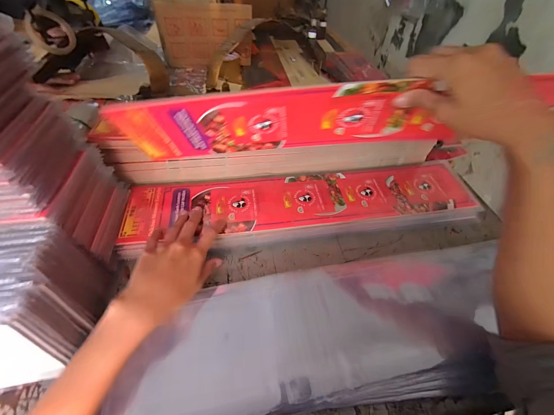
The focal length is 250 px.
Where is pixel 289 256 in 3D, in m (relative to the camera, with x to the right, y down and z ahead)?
(0.020, 0.073, 0.366)

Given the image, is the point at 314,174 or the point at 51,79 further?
the point at 51,79

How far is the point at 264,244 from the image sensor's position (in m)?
0.38

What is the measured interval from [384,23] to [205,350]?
2026 millimetres

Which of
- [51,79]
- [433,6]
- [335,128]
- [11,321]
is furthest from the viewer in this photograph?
[433,6]

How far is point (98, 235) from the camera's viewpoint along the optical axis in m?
0.31

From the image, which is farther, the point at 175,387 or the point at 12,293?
the point at 175,387

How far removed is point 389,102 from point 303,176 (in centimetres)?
19.7

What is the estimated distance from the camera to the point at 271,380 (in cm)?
26.4

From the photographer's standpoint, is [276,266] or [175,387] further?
[276,266]

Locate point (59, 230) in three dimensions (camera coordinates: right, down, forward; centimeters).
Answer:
(-21.8, 2.3, 24.8)

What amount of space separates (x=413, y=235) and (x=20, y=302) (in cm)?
46.3

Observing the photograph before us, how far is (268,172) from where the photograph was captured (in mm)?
427

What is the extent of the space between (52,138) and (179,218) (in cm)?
16.5

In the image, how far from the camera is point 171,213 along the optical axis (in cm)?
37.5

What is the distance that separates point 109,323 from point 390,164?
0.48 meters

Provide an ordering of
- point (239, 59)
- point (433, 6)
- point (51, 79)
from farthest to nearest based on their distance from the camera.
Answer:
point (433, 6)
point (239, 59)
point (51, 79)

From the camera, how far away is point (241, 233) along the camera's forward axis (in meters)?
0.36

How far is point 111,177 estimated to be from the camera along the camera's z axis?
354 mm

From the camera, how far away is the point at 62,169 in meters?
0.28

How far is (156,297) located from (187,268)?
0.144 ft

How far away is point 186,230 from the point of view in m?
0.32

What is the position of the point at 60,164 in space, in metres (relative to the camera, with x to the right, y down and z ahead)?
(-0.240, -0.048, 0.275)
